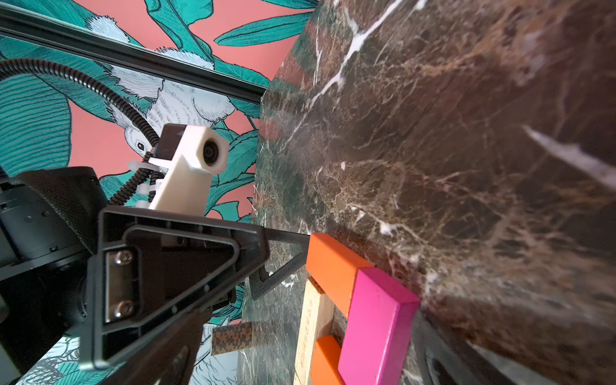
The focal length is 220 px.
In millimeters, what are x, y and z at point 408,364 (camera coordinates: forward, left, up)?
(101, -49, -73)

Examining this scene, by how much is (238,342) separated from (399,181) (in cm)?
39.6

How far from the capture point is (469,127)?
86 mm

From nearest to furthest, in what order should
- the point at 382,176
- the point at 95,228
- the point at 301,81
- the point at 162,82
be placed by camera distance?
the point at 382,176
the point at 95,228
the point at 301,81
the point at 162,82

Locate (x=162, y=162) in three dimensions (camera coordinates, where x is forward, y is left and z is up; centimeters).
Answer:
(17.0, 11.2, 2.6)

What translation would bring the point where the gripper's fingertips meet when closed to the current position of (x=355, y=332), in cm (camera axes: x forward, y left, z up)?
(2.0, -2.6, -1.6)

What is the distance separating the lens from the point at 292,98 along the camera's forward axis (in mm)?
288

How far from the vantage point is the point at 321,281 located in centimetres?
15.3

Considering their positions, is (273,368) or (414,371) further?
(273,368)

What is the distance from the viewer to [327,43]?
0.21 meters

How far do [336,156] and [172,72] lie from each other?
0.45 m

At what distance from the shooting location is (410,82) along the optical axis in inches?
4.48

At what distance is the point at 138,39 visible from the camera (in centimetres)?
39.6

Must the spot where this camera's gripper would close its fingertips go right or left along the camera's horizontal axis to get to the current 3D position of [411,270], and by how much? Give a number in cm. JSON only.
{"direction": "right", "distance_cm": 5.1}

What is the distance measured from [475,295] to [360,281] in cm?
4.9

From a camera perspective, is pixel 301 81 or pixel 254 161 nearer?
pixel 301 81

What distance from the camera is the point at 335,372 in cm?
13.0

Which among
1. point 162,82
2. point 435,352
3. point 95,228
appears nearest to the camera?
point 435,352

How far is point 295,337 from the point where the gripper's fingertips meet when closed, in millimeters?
147

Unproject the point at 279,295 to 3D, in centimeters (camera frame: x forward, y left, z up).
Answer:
(27.2, 3.2, -11.4)

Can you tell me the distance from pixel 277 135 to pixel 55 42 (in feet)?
1.40

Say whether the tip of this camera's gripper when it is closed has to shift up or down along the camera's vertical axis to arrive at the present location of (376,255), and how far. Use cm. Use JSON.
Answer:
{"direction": "up", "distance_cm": 1.9}

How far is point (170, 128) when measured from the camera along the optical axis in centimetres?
17.7

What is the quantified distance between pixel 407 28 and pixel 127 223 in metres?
0.17

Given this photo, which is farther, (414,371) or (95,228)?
(95,228)

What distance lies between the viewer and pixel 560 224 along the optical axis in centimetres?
6.2

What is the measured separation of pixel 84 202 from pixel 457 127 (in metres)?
0.24
